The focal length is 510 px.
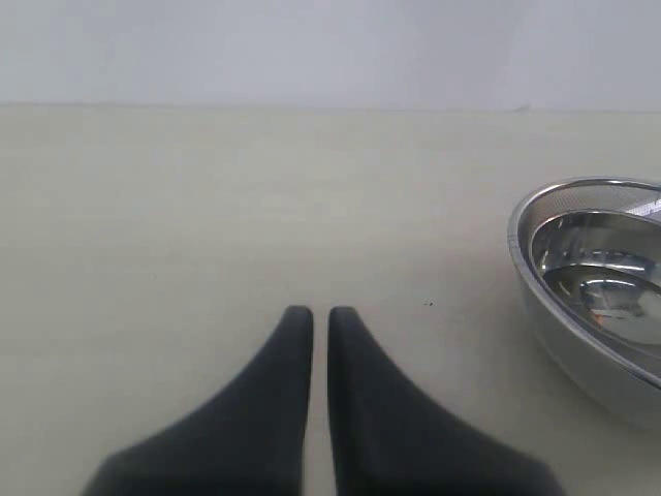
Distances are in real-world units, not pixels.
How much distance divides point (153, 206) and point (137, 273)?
9.8cm

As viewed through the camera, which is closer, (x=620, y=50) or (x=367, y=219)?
(x=367, y=219)

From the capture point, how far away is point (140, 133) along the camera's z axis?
0.604 metres

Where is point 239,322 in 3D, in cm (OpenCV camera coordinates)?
(-6.3, 6.9, 35.8)

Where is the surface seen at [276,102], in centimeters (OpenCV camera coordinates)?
(-7.0, -16.5, 68.5)

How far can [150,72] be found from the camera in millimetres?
653

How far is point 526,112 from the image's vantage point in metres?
0.707

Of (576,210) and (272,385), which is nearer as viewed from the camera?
(272,385)

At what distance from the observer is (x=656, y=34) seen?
646mm

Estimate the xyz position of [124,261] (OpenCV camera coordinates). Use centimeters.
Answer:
(-16.3, 2.9, 40.8)

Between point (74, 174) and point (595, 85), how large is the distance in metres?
0.652

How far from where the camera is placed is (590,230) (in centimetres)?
35.8

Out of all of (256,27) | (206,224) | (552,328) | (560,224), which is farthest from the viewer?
(256,27)

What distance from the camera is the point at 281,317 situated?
0.361m

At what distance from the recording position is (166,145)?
581 millimetres

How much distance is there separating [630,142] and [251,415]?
697 millimetres

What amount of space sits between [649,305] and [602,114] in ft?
1.454

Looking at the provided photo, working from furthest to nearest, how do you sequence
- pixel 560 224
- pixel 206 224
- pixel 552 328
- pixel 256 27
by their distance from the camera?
pixel 256 27, pixel 206 224, pixel 560 224, pixel 552 328

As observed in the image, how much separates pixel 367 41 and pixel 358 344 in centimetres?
60.0

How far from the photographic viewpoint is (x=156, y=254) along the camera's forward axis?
417 mm

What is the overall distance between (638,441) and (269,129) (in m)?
0.485

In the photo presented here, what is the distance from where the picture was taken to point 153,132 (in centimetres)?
60.8

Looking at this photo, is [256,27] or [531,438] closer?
[531,438]
